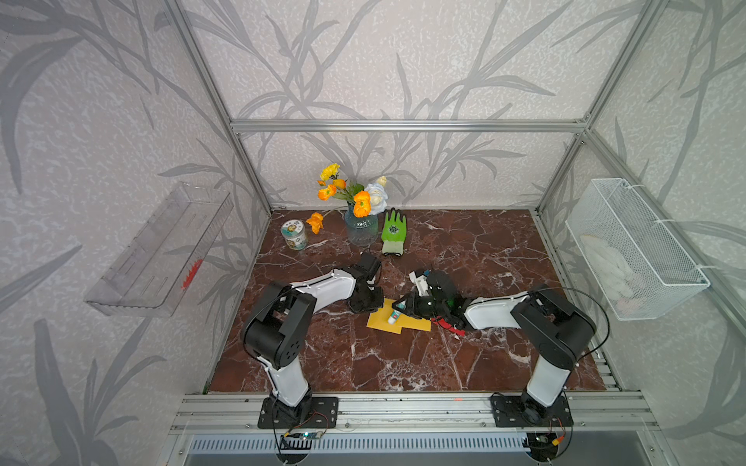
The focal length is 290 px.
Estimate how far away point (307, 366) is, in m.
0.831
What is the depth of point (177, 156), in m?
0.763
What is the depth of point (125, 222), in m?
0.618
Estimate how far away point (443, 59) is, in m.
0.832
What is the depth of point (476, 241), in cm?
112.1
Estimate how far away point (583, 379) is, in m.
0.811
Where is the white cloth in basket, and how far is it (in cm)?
(615, 275), 77.0 cm
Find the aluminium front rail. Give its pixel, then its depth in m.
(601, 412), 0.765 m
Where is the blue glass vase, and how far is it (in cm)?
(362, 232), 111.2 cm
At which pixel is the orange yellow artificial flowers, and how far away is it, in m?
(371, 199), 0.798 m
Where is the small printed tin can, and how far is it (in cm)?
(295, 234), 105.0 cm
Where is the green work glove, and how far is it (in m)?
(393, 234), 1.137 m
